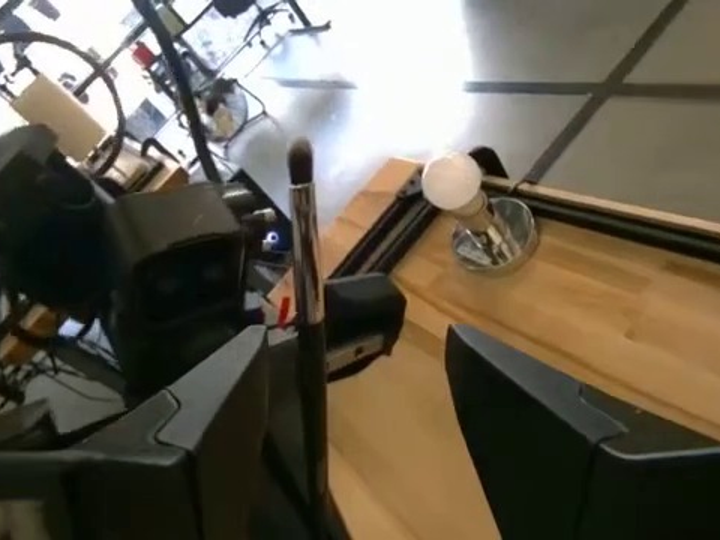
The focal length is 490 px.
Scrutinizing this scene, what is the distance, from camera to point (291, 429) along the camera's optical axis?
0.167 m

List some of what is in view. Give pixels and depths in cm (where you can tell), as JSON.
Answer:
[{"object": "black frame rail", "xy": [623, 218], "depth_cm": 51.1}, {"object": "brush", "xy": [309, 285]}]

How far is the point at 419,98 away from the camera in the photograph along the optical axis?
2.677 m

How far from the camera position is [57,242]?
0.202 m

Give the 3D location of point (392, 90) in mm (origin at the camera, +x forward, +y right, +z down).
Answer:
(2889, 184, -1055)

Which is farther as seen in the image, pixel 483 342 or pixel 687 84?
pixel 687 84

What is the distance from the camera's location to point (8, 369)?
4.701 ft

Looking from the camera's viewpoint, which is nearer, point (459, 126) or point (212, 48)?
point (459, 126)

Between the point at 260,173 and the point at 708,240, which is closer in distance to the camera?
the point at 708,240

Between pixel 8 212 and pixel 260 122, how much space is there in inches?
149.64

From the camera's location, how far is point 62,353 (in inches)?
58.04

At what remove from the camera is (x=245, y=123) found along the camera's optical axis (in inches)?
148.21

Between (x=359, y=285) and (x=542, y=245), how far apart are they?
1.284 ft

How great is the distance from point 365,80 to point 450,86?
2.630ft

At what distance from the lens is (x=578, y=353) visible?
465mm

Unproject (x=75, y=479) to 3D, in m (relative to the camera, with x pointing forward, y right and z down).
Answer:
(0.033, -0.020, 0.015)

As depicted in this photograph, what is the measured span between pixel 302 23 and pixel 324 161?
2.455 m

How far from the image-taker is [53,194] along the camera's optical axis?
197mm
